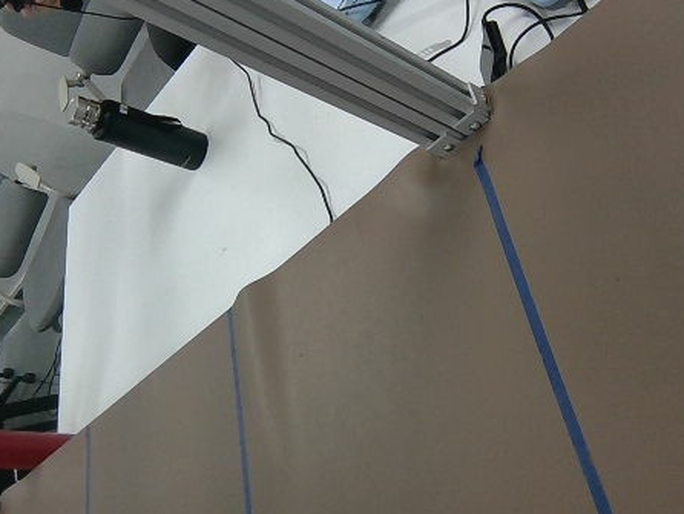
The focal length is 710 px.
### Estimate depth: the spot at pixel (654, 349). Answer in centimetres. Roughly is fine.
46

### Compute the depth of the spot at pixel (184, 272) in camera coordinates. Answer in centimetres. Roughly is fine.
123

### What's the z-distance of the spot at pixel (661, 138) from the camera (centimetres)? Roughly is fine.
48

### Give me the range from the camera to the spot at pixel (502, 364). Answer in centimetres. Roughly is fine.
55

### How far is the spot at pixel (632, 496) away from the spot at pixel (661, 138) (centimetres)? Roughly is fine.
24

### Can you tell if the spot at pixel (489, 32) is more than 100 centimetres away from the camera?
No

